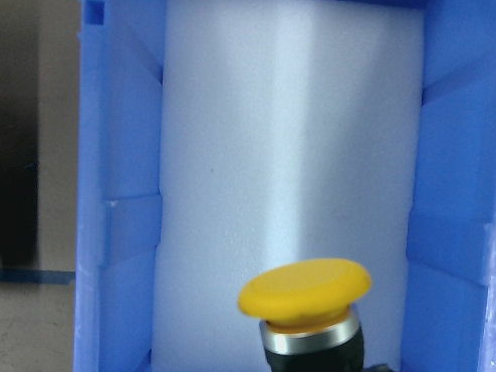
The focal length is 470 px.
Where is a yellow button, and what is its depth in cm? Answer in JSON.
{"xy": [304, 296], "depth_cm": 13.8}
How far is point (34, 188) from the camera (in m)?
0.336
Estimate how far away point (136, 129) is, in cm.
25.4
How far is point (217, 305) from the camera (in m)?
0.323
